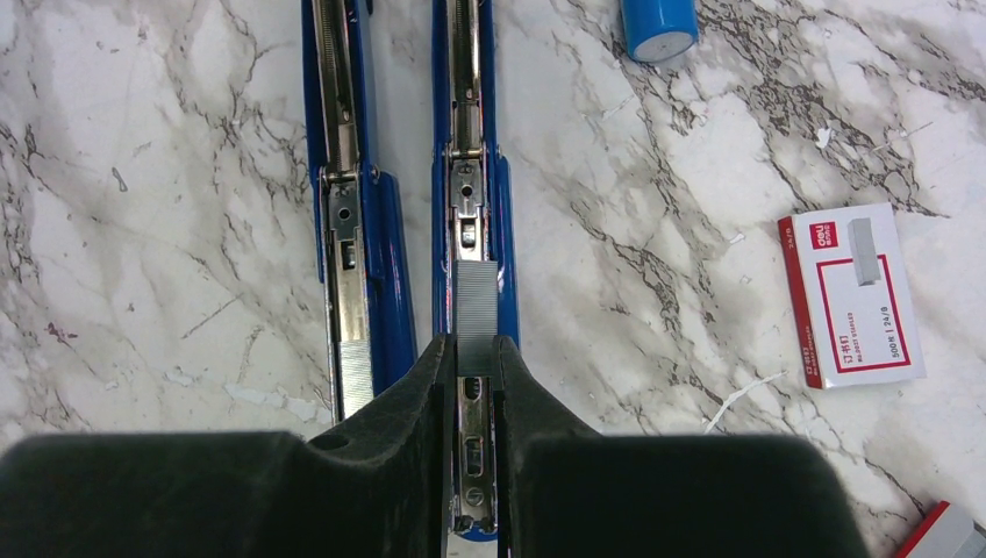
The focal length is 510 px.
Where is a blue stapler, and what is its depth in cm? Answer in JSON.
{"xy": [357, 198], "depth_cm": 18.7}
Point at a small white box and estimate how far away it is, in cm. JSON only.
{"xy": [847, 278], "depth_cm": 19.2}
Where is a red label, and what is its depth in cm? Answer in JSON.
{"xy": [823, 229], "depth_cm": 19.4}
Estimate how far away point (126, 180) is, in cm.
22.1
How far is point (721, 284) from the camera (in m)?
0.204
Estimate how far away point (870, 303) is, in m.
0.191
